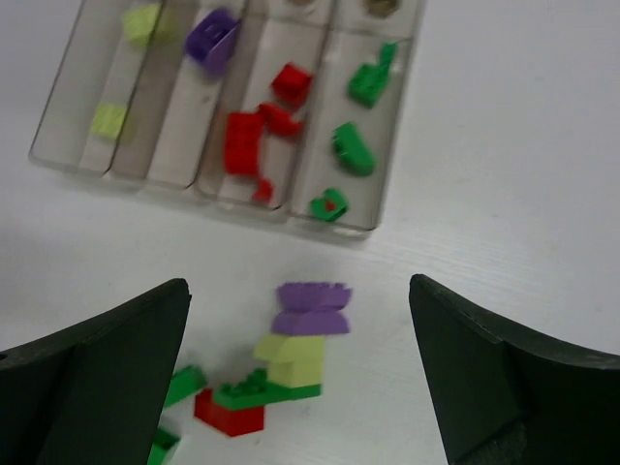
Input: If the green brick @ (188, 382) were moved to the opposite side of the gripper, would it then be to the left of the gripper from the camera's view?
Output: No.
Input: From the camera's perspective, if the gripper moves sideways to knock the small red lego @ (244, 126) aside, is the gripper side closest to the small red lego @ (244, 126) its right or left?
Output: Left.
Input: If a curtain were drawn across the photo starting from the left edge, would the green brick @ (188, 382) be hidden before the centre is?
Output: Yes.
